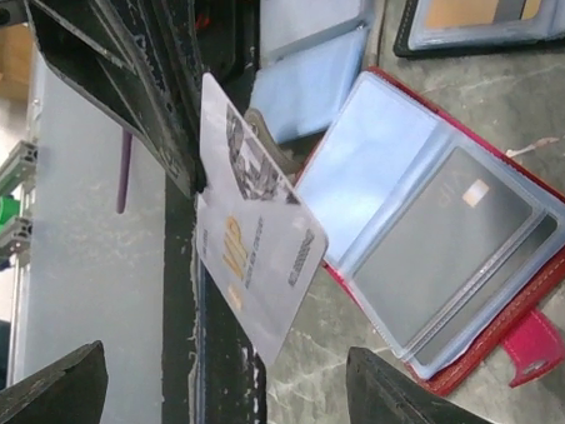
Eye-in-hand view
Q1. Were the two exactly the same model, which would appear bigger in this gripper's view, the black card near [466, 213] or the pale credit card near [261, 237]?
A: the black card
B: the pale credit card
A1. B

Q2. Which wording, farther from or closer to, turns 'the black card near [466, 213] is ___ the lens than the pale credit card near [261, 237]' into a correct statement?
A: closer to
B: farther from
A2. B

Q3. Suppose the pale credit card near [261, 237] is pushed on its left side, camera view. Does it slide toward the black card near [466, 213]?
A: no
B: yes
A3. B

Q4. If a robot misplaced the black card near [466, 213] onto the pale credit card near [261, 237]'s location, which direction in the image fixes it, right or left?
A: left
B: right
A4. B

